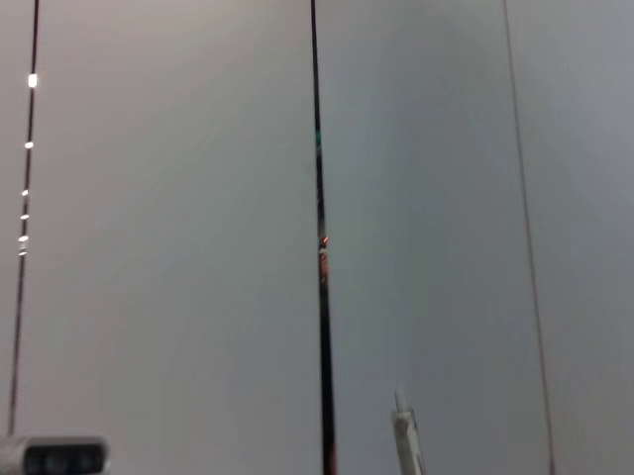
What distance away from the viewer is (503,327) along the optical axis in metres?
0.590

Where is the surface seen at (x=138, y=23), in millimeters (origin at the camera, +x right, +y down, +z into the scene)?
(-259, -301, 844)

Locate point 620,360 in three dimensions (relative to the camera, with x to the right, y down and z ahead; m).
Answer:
(0.233, 0.096, 0.477)

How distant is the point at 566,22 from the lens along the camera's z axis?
1.749 feet

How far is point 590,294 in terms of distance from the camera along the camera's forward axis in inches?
19.82

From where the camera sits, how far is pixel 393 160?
77.2 cm

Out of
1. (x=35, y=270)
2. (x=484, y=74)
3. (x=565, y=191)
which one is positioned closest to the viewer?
(x=565, y=191)

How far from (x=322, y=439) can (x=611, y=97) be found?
2.006ft

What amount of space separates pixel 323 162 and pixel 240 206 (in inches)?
6.15

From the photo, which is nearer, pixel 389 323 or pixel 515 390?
pixel 515 390

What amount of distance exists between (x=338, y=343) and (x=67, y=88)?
0.507m

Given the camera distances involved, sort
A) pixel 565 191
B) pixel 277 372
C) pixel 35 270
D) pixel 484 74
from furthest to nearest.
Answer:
pixel 277 372 → pixel 35 270 → pixel 484 74 → pixel 565 191

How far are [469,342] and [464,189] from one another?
0.537 feet

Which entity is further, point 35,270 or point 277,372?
point 277,372

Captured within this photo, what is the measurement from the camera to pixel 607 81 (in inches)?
19.52

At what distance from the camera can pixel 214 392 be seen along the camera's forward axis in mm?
815

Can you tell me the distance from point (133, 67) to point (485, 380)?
0.612 meters

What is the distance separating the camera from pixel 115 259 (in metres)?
0.779

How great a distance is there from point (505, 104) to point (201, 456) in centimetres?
57.4

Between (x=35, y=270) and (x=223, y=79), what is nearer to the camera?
(x=35, y=270)

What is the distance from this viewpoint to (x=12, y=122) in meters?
0.753

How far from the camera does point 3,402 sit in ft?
2.282

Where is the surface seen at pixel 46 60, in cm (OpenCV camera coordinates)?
(-35.8, -23.0, 78.0)
